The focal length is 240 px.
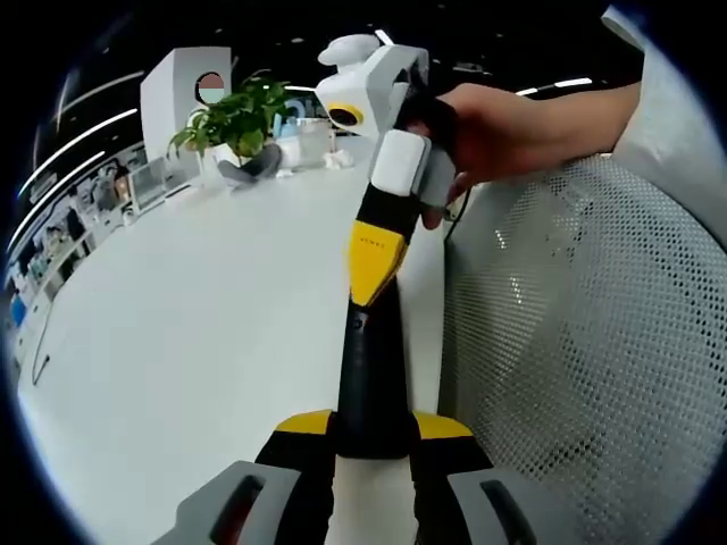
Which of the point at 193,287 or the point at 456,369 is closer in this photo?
the point at 456,369

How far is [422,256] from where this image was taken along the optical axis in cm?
23.5

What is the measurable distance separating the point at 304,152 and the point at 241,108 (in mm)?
220

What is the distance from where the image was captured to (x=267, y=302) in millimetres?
188

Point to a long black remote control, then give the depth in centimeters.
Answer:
(369, 375), 12.2 centimeters

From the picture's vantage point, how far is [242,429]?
10.8 cm

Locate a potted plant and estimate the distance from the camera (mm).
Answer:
(233, 119), 408 mm

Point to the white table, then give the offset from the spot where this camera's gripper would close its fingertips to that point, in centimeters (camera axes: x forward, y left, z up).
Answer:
[194, 340], offset (3.1, 14.8, 1.0)

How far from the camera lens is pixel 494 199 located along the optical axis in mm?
193

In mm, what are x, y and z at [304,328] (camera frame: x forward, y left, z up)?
(168, 52, -27)

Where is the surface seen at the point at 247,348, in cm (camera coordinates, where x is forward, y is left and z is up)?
(15.3, 9.4, -4.1)

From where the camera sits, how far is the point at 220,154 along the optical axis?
478 millimetres

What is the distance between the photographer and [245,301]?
0.189m

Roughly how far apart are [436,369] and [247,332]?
14.0 cm

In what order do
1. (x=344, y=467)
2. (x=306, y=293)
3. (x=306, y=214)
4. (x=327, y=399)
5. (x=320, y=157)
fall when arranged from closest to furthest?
(x=344, y=467), (x=327, y=399), (x=306, y=293), (x=306, y=214), (x=320, y=157)

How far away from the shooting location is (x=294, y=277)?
21.3 centimetres

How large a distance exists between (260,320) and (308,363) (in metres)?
0.059

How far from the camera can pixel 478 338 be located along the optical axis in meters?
0.159

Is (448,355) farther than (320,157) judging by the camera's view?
No

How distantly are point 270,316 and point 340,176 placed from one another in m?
0.394
